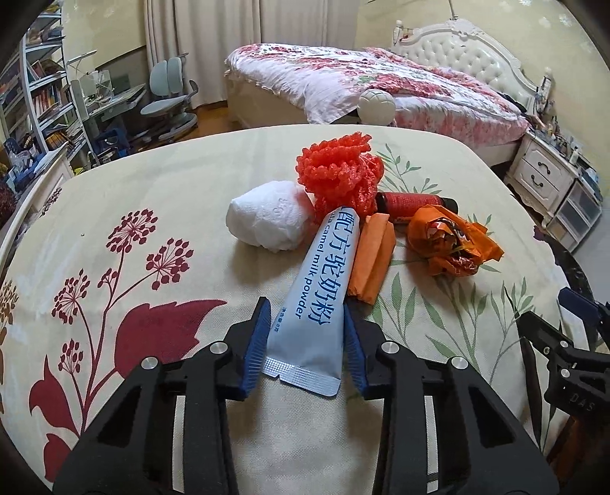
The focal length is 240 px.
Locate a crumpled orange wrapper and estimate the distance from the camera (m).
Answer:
(450, 239), 0.115 m

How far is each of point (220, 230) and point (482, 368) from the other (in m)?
0.199

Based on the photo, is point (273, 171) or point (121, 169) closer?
point (273, 171)

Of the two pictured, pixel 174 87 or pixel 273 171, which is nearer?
pixel 273 171

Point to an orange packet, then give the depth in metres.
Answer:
(374, 257), 0.122 metres

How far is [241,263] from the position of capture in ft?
0.478

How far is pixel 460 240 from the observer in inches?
4.46

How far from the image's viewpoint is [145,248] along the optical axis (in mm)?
154

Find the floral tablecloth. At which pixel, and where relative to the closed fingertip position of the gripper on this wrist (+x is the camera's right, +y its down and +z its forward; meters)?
[160,213], offset (-0.129, -0.064, 0.049)

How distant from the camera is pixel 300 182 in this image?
0.133 meters

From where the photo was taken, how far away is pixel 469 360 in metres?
0.102

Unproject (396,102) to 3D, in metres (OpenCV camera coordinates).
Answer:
(0.243, -0.386, 0.514)

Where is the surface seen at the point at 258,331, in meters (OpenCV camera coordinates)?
(-0.020, 0.037, 0.094)

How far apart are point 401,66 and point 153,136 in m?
2.153

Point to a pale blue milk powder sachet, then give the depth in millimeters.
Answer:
(318, 293), 110 millimeters

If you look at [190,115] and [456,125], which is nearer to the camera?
[456,125]

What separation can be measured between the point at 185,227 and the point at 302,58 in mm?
1146

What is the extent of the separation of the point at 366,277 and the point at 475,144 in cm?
113.5

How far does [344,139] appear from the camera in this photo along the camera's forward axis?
13.3 centimetres

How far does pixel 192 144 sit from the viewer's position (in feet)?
0.871

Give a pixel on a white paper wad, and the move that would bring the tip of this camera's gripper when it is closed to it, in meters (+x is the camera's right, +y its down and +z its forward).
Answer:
(266, 221), offset (-0.020, -0.048, -0.008)

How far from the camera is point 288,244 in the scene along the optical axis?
0.449ft

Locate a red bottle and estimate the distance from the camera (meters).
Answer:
[413,201], 0.155 meters
